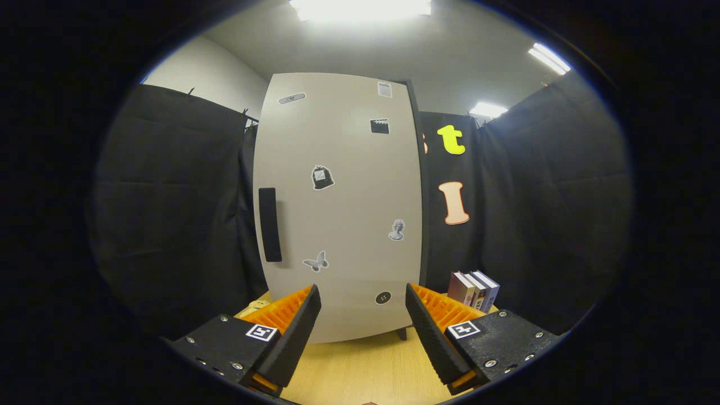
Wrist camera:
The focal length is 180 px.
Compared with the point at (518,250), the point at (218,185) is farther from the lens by 158 millimeters.
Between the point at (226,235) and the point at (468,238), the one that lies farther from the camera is the point at (468,238).
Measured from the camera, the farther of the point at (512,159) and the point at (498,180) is the point at (498,180).
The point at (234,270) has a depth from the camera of 863 millimeters.
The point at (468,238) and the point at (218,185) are 1634 millimeters apart.
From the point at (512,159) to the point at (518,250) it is 596 millimeters.
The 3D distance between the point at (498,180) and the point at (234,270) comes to 1755 millimeters.
